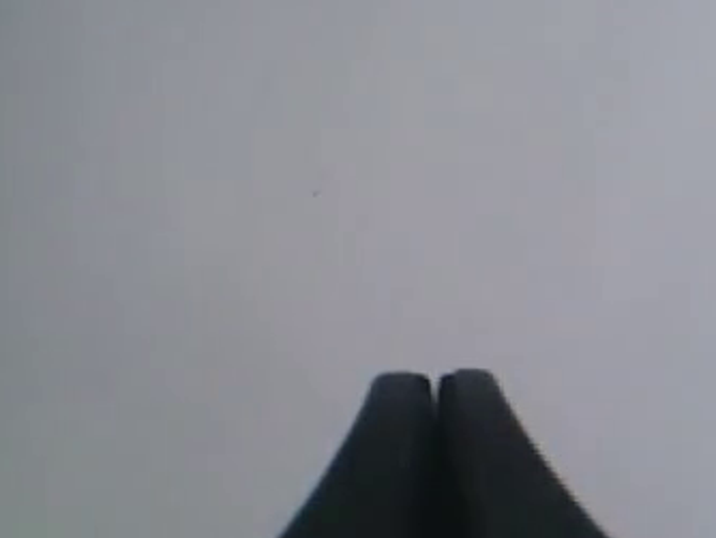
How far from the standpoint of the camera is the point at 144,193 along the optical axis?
26.00 inches

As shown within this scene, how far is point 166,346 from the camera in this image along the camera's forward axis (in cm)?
67.5

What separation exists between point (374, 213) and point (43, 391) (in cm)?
23.9

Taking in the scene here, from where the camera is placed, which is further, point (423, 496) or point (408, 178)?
point (408, 178)

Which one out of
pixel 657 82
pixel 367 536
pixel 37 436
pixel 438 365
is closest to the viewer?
pixel 367 536

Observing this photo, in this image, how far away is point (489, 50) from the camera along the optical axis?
0.61 metres

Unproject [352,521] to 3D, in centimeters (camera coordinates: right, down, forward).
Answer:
(0.0, 2.0, 8.7)

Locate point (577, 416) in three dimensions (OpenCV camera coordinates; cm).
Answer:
(13.1, 8.7, 63.5)

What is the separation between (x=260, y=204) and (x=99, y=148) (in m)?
0.10

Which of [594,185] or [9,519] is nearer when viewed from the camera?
[594,185]

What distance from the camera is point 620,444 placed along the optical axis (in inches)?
24.89

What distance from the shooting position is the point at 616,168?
61.1cm

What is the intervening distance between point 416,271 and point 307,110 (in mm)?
118

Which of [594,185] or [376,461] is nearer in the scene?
[376,461]

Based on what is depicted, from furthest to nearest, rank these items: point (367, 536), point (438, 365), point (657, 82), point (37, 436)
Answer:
point (37, 436)
point (438, 365)
point (657, 82)
point (367, 536)

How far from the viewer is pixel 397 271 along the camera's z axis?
2.111 ft

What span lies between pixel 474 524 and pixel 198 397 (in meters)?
0.60

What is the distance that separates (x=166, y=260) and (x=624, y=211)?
28.1 centimetres

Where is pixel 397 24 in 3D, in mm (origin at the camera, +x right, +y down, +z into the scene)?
(23, -145, 618)

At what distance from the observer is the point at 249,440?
677mm

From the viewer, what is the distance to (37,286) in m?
0.68

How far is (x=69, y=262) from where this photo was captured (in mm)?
675

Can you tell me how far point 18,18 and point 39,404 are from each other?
0.24 meters
